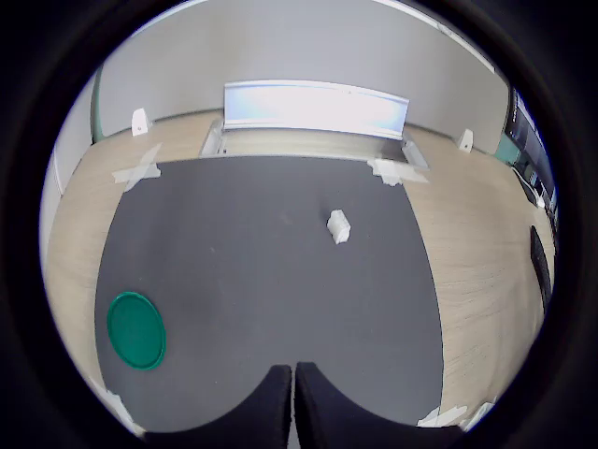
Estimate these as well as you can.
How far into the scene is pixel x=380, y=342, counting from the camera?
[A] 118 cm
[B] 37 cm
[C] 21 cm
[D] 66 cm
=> [C] 21 cm
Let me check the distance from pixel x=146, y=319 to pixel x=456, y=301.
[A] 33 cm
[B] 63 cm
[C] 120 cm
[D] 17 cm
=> [A] 33 cm
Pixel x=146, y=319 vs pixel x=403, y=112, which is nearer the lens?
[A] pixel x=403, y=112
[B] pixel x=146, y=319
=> [B] pixel x=146, y=319
